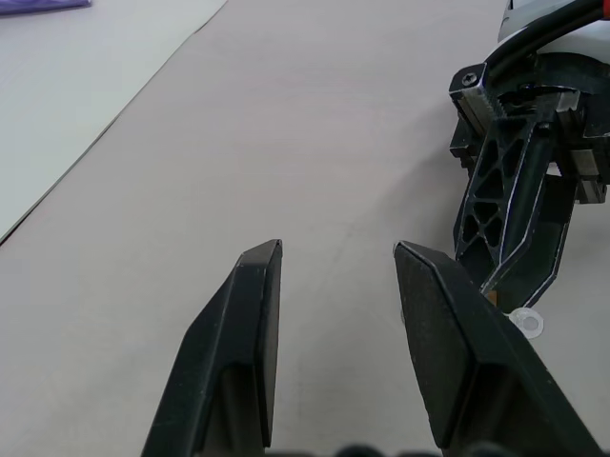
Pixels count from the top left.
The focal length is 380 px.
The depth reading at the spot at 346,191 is 22cm.
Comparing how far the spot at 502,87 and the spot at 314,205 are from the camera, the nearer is the spot at 502,87.
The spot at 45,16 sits 40cm from the camera.
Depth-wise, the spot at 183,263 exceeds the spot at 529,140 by 6cm.
